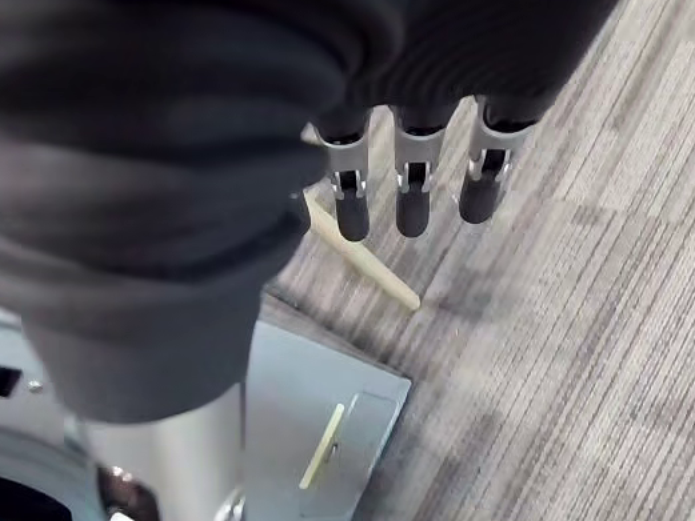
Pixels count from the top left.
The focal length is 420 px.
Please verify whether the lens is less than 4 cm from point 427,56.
No

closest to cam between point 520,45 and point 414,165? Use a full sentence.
Checking point 520,45 against point 414,165, the one with less depth is point 520,45.

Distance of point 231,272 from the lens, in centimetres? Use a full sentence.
From the lens, point 231,272 is about 5.4 cm away.

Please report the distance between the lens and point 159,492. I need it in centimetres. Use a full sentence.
Along the camera's viewing axis, point 159,492 is 6.9 cm out.

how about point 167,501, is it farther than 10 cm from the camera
No

